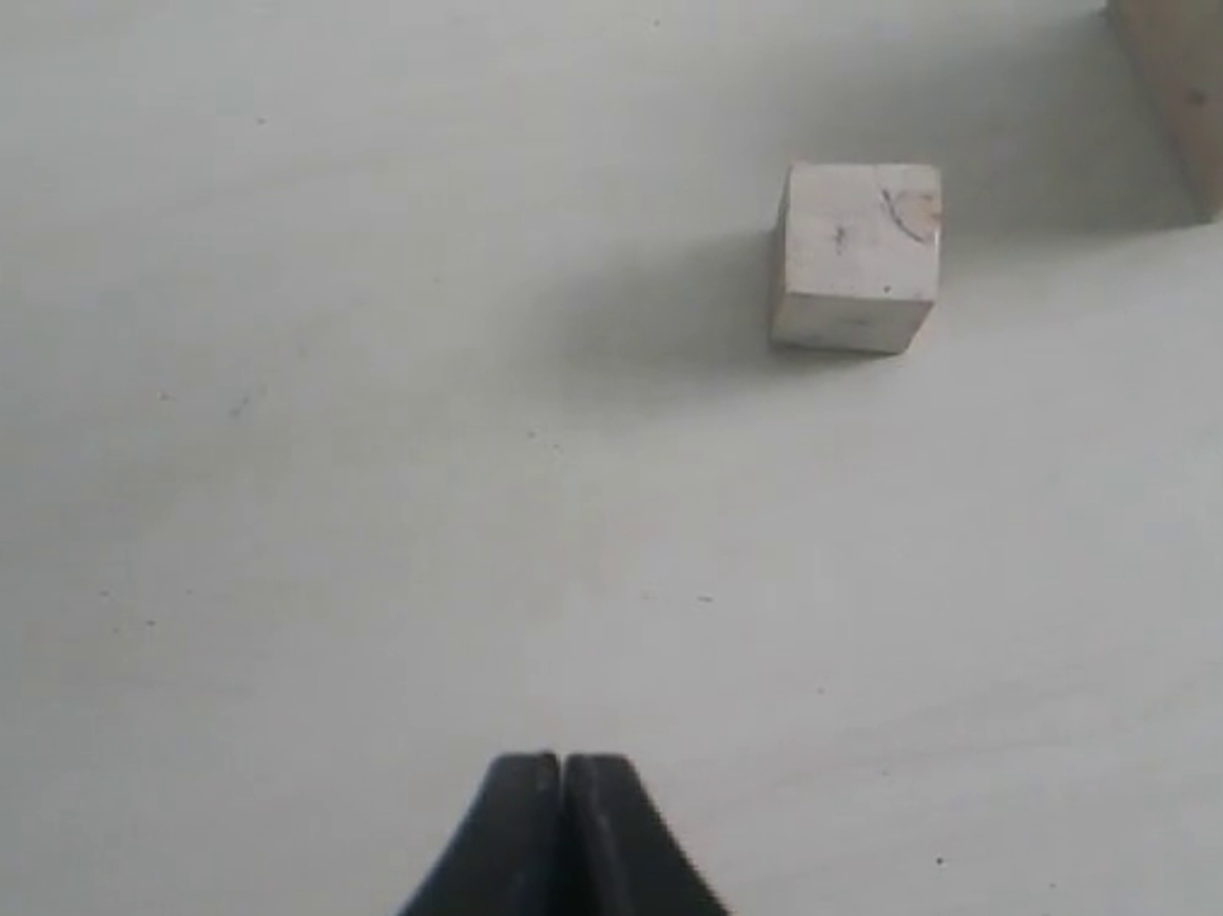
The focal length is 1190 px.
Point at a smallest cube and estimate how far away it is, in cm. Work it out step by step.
Location: (856, 271)
Edges: (852, 349), (862, 166)
Apparent size = √((862 − 852)² + (349 − 166)²) = 183 px
Real size ≈ 5.0 cm
Distance from the camera = focal length × real size / apparent size = 1190 × 5.0 / 183 = 32.5 cm
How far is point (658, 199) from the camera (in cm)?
36.8
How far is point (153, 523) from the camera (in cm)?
35.5
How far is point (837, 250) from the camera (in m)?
0.318
